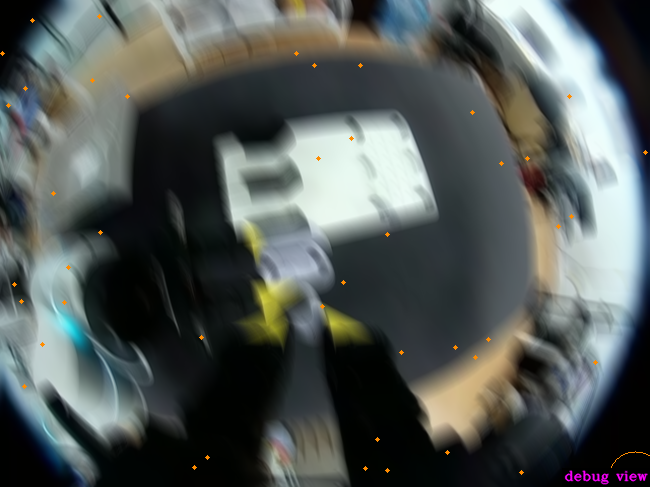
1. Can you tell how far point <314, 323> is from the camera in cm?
10 cm
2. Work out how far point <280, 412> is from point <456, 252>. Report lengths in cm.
40 cm
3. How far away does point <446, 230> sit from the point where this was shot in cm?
30 cm
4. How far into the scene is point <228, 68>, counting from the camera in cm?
28 cm
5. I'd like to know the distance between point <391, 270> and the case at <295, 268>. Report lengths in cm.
19 cm
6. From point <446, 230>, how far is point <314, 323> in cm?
30 cm
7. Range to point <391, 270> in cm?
29 cm
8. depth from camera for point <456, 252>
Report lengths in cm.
30 cm
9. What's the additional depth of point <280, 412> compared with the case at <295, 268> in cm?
12 cm
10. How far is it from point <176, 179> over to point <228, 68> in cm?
23 cm
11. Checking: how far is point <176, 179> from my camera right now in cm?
27 cm
